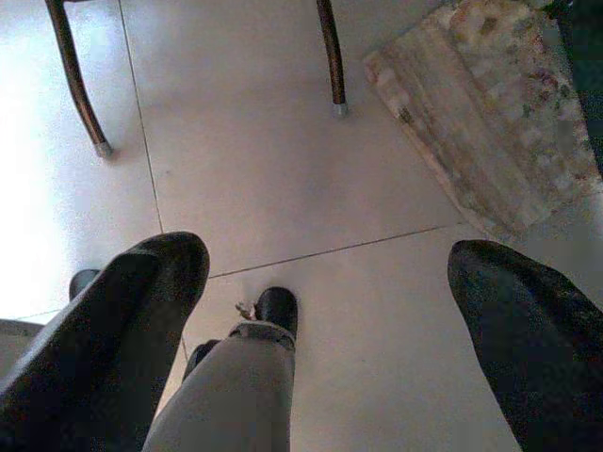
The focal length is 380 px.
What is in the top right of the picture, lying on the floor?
A patterned, cloth-like item
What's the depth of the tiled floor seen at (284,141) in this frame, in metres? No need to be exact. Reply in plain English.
Roughly 0.65 metres from the viewpoint.
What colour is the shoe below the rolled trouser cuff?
Black
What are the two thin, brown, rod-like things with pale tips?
They look like the legs of a piece of furniture, such as a chair.
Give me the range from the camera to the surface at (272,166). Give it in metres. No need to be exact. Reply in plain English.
Depth: 0.64 metres.
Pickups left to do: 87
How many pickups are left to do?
There are 87 pickups left to do.
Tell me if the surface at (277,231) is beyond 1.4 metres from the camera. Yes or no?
No
